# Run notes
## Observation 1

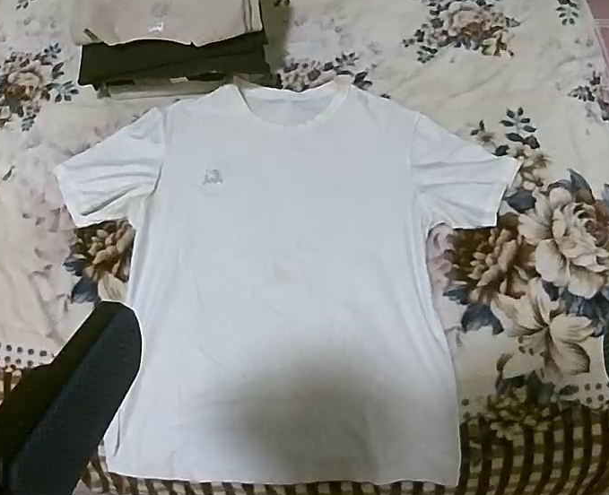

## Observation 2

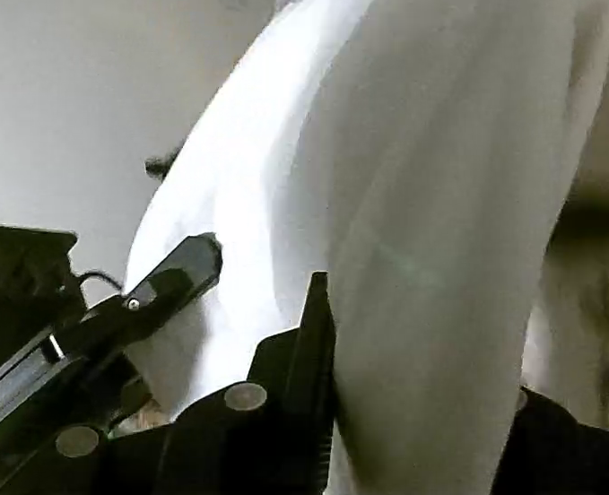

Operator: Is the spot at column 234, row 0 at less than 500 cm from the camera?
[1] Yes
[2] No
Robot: [1]
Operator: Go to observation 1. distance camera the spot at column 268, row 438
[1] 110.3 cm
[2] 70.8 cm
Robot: [2]
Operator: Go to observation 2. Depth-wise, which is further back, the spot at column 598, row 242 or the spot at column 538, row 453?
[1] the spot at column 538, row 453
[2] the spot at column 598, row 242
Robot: [2]
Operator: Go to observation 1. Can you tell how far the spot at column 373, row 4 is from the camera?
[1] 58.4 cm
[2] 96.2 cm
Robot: [2]
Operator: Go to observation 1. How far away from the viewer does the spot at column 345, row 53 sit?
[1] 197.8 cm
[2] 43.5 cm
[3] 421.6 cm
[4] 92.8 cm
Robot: [4]
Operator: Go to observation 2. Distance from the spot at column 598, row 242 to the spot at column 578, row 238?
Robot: 1.5 cm
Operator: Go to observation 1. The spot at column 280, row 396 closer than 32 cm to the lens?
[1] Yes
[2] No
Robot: [2]
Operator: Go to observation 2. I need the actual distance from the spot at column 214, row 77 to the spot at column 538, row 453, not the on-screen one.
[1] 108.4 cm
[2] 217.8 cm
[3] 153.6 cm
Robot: [2]
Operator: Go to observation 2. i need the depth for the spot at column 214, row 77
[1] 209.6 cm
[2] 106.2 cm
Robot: [1]
